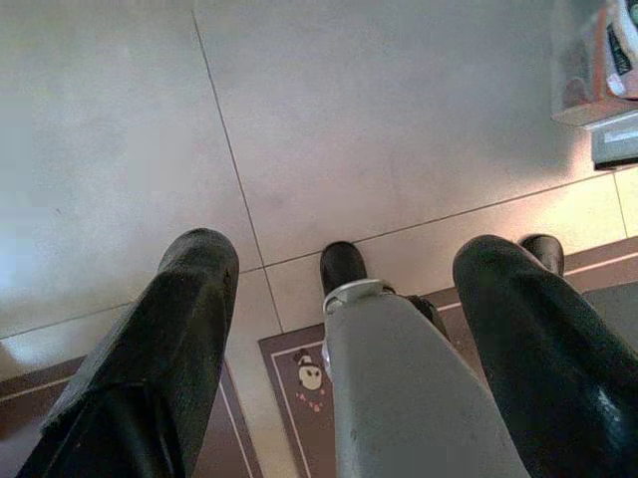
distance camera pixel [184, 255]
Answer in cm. around 9 cm
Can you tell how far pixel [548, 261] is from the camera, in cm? around 62 cm
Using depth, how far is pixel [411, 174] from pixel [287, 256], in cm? around 23 cm
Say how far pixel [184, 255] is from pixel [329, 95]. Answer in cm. around 58 cm
